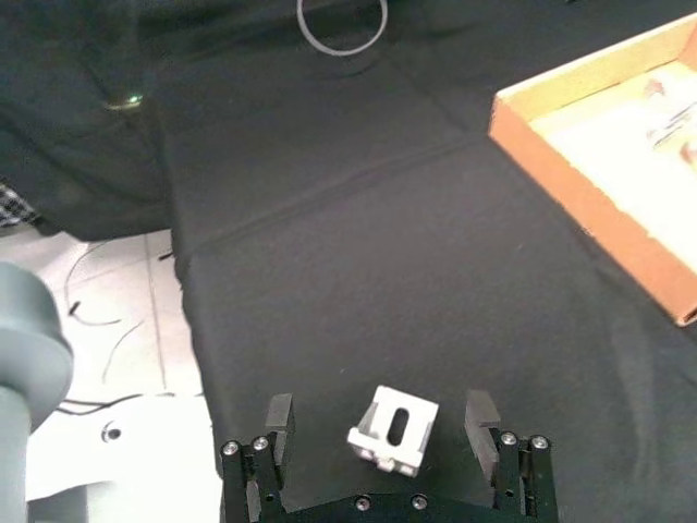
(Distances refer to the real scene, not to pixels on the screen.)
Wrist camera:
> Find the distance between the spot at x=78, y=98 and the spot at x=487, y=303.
Straight-line distance, the spot at x=78, y=98 to the spot at x=487, y=303: 101.6 cm.
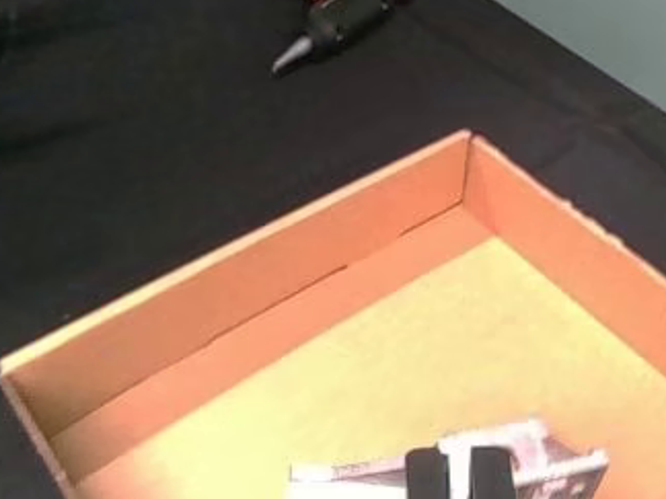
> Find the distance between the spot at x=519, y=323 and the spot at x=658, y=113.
Straight-line distance, the spot at x=519, y=323 to the spot at x=658, y=113: 17.0 cm.
